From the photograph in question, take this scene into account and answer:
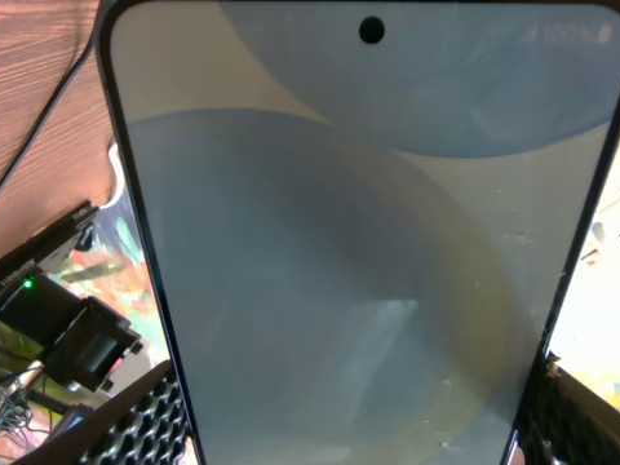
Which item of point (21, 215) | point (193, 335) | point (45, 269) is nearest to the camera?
point (193, 335)

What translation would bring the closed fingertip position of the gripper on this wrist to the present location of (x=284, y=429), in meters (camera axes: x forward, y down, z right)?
(0.001, 0.011, -0.011)

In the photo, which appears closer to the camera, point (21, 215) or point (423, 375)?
point (423, 375)

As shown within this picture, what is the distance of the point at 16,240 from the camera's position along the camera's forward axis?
1.527 ft

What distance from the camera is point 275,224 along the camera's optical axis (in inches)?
2.84

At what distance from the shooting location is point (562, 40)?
0.181ft

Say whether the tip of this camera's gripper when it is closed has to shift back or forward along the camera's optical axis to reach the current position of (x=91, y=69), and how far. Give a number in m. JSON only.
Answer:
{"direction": "forward", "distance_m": 0.254}

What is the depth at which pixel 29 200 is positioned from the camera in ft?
1.392

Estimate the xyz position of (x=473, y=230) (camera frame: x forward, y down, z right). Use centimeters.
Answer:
(6.9, 0.0, 2.8)

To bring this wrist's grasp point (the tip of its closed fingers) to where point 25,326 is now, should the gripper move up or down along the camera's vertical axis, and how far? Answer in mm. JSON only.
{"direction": "down", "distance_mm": 63}

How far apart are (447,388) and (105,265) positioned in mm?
1237

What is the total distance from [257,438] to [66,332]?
426mm

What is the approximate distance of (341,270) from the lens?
0.075 metres

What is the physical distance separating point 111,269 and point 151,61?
1.239 m

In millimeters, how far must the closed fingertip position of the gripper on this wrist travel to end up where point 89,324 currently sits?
432

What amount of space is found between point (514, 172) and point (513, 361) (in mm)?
40

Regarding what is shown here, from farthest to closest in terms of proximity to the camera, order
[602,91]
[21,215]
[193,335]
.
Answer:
1. [21,215]
2. [193,335]
3. [602,91]

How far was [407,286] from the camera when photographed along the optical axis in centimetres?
7.6

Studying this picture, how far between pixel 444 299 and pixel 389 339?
0.014 m

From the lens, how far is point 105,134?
472 millimetres

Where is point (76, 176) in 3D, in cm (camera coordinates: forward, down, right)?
(48.8, -6.3, -26.1)

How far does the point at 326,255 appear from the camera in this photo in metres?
0.074

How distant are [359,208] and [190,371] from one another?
51 millimetres

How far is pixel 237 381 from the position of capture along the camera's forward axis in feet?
0.296

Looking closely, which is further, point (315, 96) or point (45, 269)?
point (45, 269)

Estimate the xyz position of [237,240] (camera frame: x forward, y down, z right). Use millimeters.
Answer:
(74, 1, -13)
